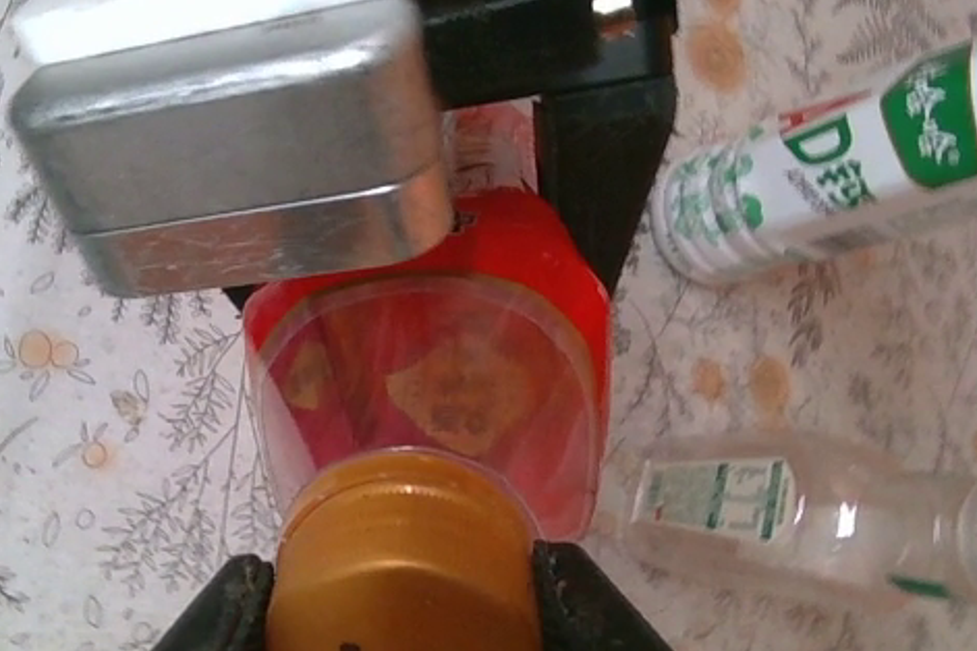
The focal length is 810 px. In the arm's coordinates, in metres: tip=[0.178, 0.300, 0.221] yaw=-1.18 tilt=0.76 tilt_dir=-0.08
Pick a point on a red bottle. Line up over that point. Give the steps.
Red bottle: pixel (430, 361)
Going straight down, the gripper lands at: (397, 588)
Error right in the image: about 0.008 m
Error up in the image: about 0.028 m
Image right, in the arm's axes = (cos(yaw), sin(yaw)) = (cos(-1.18), sin(-1.18)) = (0.381, -0.925)
Image up, in the arm's axes = (-sin(yaw), cos(yaw)) = (0.925, 0.381)
Move = error right * image right + error up * image up = 0.008 * (0.381, -0.925) + 0.028 * (0.925, 0.381) = (0.029, 0.003) m
Goal = tip + move = (0.178, 0.300) + (0.029, 0.003) = (0.207, 0.303) m
Distance to move = sqrt(0.029^2 + 0.003^2) = 0.029 m
Already lined up (within 0.02 m)? 0.029 >= 0.02, so no
